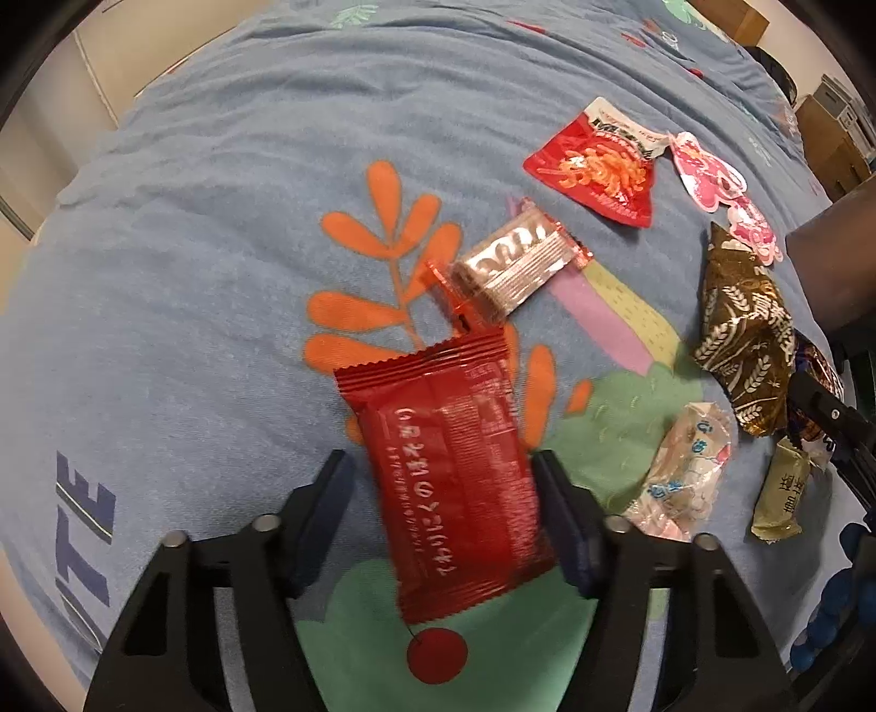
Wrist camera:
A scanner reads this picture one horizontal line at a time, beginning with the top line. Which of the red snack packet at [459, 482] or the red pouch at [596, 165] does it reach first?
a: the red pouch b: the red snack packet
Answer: a
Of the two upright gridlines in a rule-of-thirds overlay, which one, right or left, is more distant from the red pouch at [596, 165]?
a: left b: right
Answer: a
